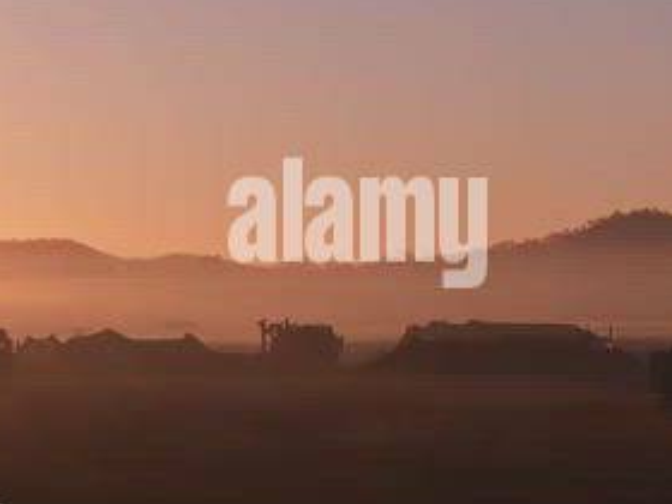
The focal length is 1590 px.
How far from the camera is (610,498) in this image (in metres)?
29.6

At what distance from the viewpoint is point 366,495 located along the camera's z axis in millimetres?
30756

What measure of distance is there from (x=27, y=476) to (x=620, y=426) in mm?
21265

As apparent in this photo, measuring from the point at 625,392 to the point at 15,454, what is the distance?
36867 millimetres

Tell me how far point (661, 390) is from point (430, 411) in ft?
28.5

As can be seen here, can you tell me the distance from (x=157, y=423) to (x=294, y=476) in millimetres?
19659

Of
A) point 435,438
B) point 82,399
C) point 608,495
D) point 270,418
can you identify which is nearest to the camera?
point 608,495

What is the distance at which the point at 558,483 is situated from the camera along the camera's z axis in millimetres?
32732

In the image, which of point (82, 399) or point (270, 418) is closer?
point (270, 418)

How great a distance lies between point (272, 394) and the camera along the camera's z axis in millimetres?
72427

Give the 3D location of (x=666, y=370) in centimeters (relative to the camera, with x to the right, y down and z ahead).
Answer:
(1229, 442, 5887)

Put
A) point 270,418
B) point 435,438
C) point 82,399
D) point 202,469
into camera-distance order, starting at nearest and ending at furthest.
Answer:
point 202,469, point 435,438, point 270,418, point 82,399

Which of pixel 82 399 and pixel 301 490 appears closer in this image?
pixel 301 490

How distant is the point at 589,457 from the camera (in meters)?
38.5

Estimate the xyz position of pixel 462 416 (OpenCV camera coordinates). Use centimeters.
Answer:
(442, 577, 5550)

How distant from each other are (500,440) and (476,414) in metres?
12.4

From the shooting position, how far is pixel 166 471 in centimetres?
3578

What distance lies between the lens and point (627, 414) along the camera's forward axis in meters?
55.7

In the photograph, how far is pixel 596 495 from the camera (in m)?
30.1

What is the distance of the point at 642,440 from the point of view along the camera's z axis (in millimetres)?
43612

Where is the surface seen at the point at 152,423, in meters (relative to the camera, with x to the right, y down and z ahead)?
(-6.21, 5.80, 53.58)

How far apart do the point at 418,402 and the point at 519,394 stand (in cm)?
608

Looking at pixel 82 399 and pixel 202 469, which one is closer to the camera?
pixel 202 469
